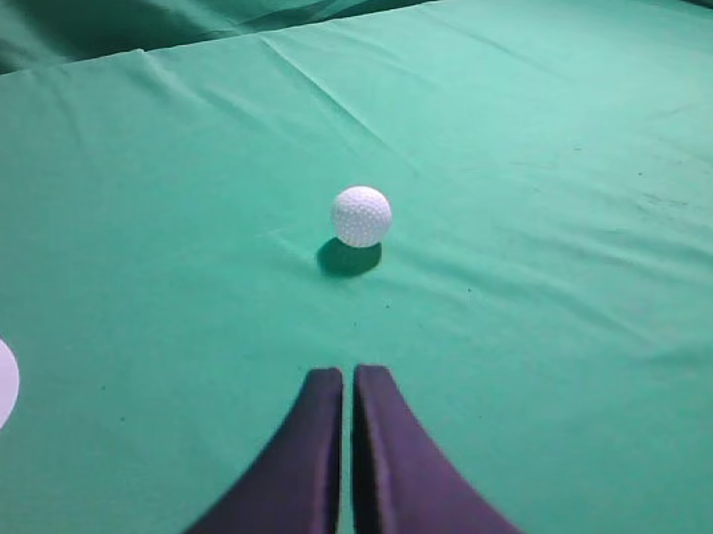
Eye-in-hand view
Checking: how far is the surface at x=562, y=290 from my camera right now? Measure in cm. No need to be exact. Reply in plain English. The surface at x=562, y=290 sits 41 cm from the camera.
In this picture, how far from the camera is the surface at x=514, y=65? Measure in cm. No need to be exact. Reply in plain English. The camera is separated from the surface at x=514, y=65 by 68 cm.
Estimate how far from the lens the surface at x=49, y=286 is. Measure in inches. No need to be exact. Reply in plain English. The camera sees the surface at x=49, y=286 at a depth of 16 in.
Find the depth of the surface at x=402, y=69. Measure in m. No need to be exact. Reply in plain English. Seen from the camera, the surface at x=402, y=69 lies at a depth of 0.67 m.
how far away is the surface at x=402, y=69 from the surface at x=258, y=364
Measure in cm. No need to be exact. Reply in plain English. The estimated distance from the surface at x=402, y=69 to the surface at x=258, y=364 is 42 cm.
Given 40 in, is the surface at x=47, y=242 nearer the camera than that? yep
